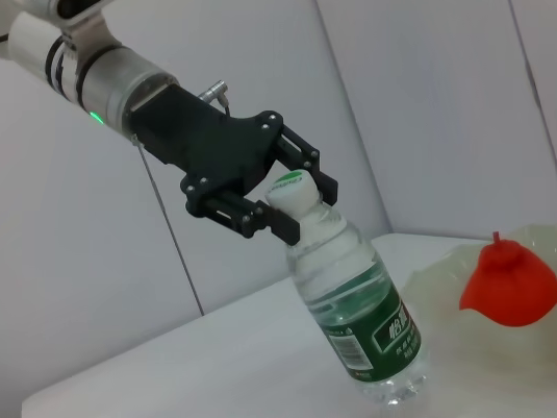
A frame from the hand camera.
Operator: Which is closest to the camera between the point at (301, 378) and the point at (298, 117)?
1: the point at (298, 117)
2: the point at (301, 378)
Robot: 2
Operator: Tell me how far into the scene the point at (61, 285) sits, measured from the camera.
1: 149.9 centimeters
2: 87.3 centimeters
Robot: 2
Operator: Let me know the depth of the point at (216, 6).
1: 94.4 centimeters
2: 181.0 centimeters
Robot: 1
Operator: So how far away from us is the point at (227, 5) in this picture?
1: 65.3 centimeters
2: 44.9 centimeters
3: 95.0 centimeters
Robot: 3
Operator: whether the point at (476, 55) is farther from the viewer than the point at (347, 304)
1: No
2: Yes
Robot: 2
